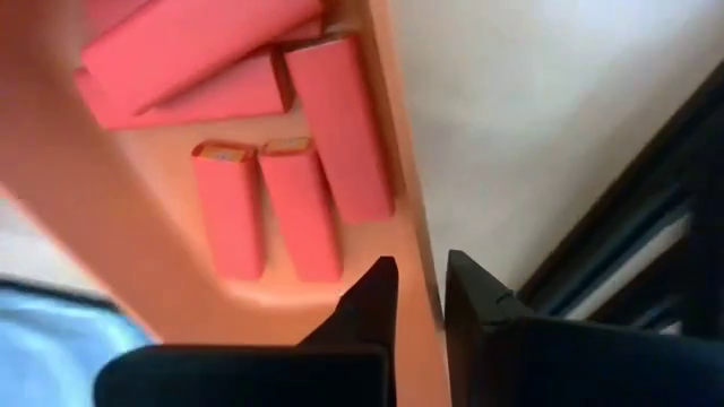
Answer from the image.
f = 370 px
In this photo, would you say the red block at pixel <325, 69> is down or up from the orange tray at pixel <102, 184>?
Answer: up
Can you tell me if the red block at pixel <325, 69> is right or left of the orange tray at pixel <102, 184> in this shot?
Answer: right
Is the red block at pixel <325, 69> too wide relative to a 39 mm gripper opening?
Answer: no
